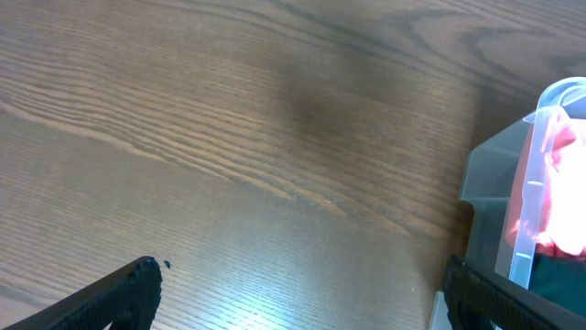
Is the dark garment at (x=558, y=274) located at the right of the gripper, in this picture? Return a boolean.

true

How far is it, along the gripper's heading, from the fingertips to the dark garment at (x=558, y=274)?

7.2 cm

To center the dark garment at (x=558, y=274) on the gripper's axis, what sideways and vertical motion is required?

right by 17.5 cm, down by 7.7 cm

